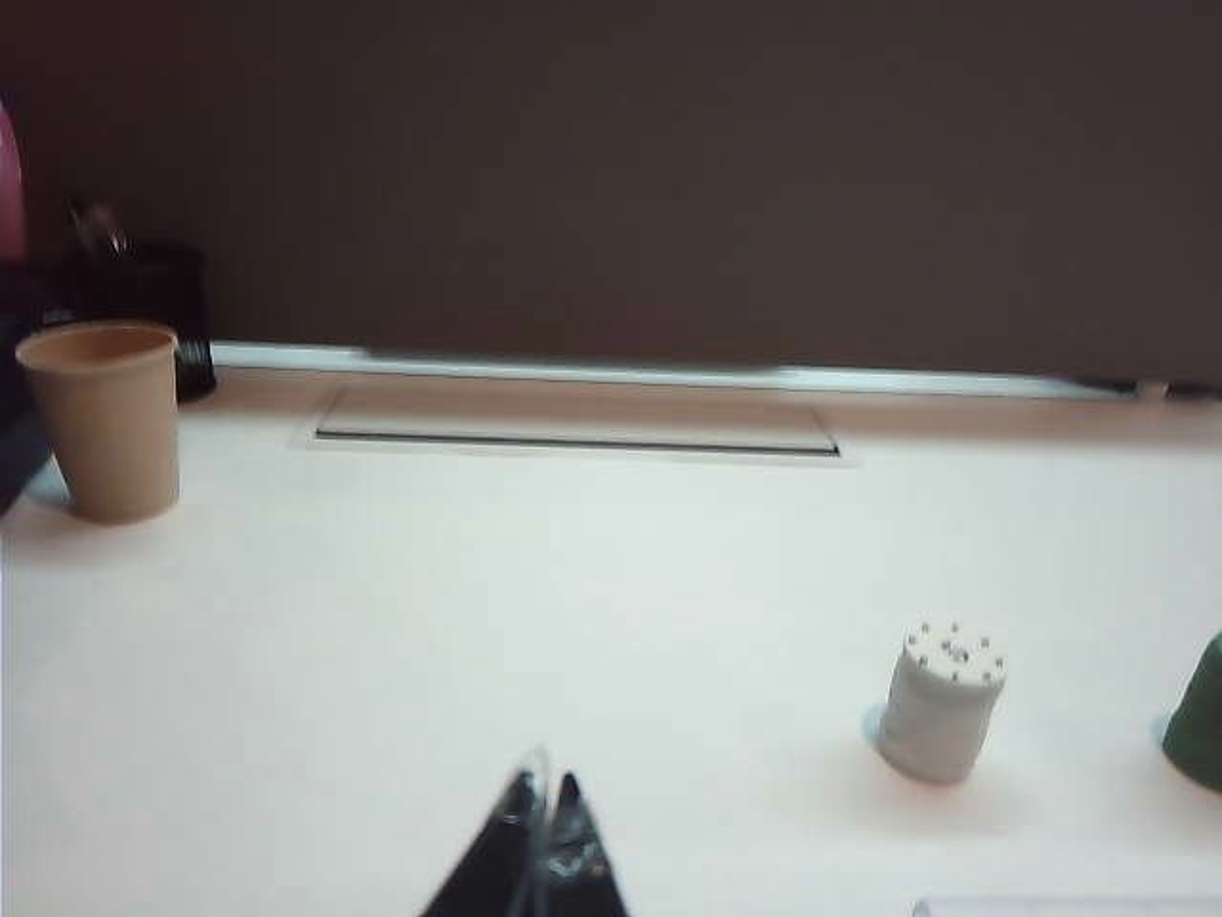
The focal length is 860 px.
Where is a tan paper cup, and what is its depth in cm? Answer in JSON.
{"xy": [107, 419], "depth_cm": 45.2}
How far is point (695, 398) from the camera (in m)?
0.716
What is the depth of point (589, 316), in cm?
70.0
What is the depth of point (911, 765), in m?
0.342
